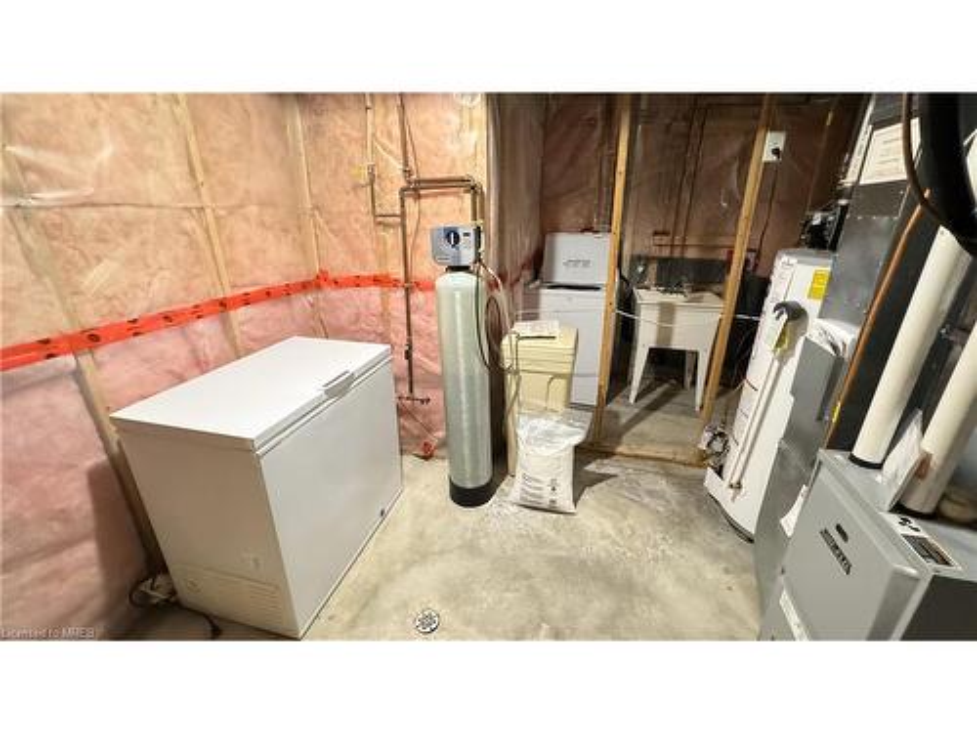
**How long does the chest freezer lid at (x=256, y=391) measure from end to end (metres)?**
1.06 m

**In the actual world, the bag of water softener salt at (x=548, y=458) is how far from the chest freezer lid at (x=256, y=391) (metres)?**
1.33 m

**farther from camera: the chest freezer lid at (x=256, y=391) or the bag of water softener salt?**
the bag of water softener salt

